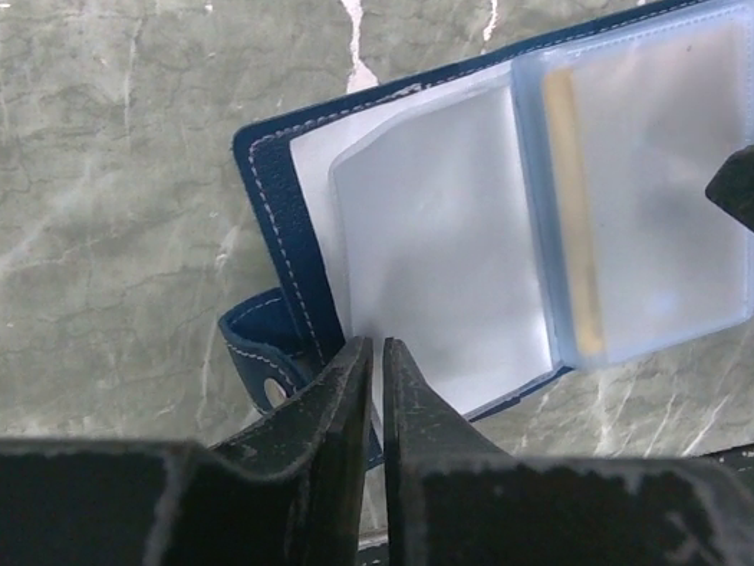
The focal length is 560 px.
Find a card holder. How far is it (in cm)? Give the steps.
Position in the image: (501, 210)
Edges: (475, 60), (570, 368)
Size in the image = sqrt((570 - 475)^2 + (368 - 60)^2) = 322 px
Physical size: about 9.5 cm
Distance = focal length * physical size / size in the image = 560 * 9.5 / 322 = 16.5 cm
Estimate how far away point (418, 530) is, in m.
0.031
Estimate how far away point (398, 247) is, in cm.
14.7
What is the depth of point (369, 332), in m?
0.152
